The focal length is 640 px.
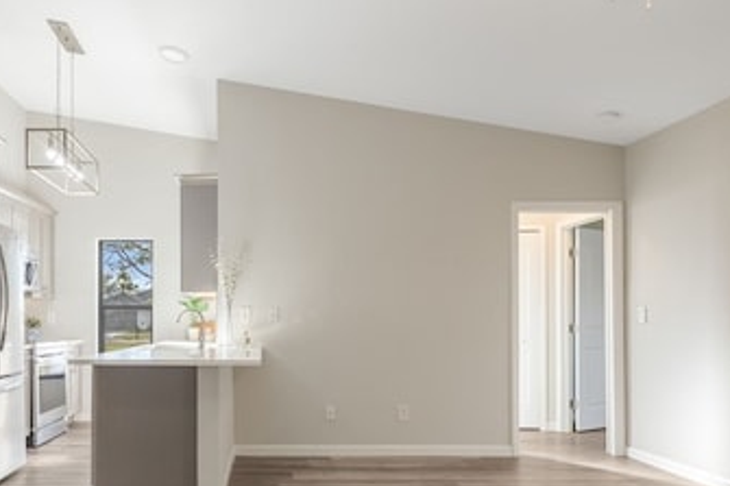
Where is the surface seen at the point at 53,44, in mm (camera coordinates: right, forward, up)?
(-2500, 4959, 1583)

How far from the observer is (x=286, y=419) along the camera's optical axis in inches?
198

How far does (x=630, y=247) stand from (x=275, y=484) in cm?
348

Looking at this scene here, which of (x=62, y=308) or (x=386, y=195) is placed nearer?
(x=386, y=195)

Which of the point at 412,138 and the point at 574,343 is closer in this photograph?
the point at 412,138

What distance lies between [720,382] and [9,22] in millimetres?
5535

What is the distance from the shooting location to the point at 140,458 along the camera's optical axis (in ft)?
11.1

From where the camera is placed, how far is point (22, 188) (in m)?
6.38

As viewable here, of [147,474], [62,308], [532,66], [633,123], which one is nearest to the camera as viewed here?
[147,474]

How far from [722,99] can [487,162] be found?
1.57m

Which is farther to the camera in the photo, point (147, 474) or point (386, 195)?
point (386, 195)

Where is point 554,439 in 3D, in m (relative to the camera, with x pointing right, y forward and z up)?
(1.72, 6.19, -1.85)

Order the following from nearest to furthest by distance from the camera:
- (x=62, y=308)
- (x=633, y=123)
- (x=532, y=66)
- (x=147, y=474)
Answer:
1. (x=147, y=474)
2. (x=532, y=66)
3. (x=633, y=123)
4. (x=62, y=308)

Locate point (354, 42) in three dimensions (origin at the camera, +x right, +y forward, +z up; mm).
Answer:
(-109, 4367, 1277)

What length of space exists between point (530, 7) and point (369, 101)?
72.9 inches

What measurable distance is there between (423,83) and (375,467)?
283 centimetres

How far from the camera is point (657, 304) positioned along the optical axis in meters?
5.28

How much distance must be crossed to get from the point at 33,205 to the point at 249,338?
2.90 metres

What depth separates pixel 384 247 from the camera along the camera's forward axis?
533 centimetres

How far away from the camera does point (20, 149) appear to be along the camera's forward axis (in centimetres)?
654

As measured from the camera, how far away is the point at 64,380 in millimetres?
5900

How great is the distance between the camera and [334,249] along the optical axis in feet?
17.2

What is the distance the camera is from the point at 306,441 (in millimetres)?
5018
